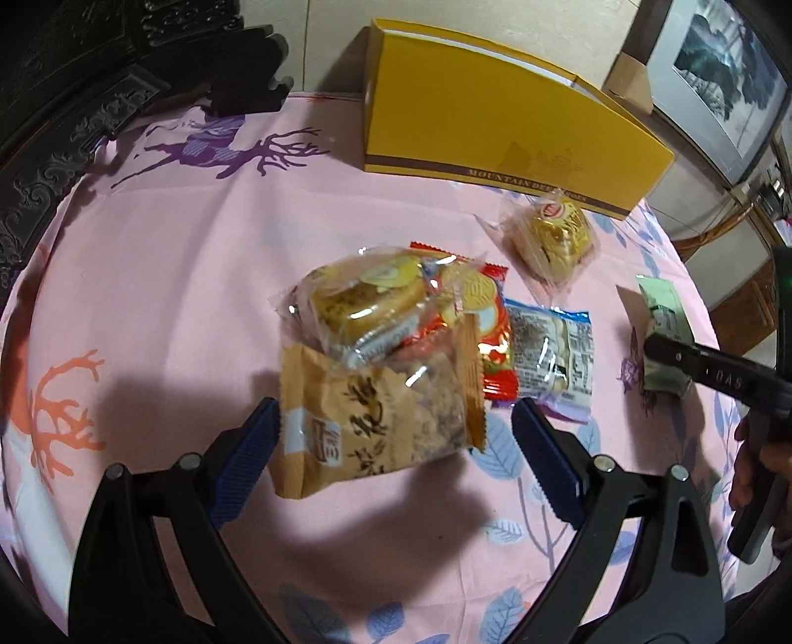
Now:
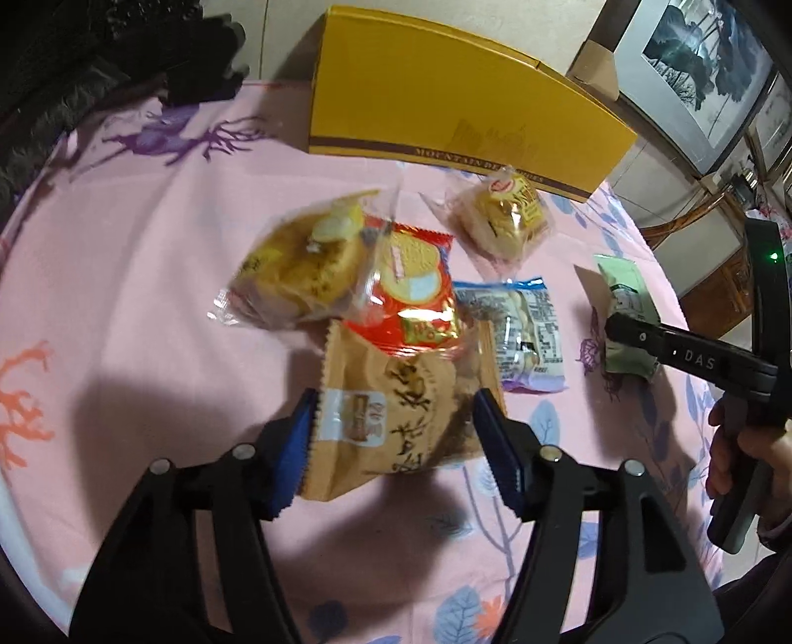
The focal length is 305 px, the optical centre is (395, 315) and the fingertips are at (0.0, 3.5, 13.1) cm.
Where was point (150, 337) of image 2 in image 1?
[215, 350]
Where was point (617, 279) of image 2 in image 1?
[656, 300]
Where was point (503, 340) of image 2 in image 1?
[537, 358]
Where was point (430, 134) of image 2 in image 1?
[482, 155]
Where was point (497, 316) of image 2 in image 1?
[536, 335]
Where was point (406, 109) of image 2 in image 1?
[461, 131]
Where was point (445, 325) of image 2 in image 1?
[501, 358]
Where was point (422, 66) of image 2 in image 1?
[477, 89]
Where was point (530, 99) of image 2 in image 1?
[577, 122]
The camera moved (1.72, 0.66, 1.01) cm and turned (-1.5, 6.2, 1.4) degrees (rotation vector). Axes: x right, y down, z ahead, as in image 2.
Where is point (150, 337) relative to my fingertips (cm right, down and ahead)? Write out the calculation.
Match in image 1: (215, 350)
Lens distortion: too large to triangulate
Depth by eye: about 11.6 cm
Right of the camera: about -12.3 cm
Down from the camera: about 1.1 cm
Offset = (right, down, depth) - fingertips = (-12.3, 1.1, 11.6) - (0.0, 3.5, 13.1) = (-12.3, -2.4, -1.5) cm
Would the fingertips close on that exact spot? no
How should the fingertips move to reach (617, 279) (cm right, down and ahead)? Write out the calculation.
Match in image 1: (656, 300)
Lens distortion: too large to triangulate
Depth by eye: about 19.3 cm
Right of the camera: about 17.6 cm
Down from the camera: about -2.9 cm
Offset = (right, down, depth) - fingertips = (17.6, -2.9, 19.3) - (0.0, 3.5, 13.1) = (17.6, -6.4, 6.2) cm
Would the fingertips close on that exact spot? no
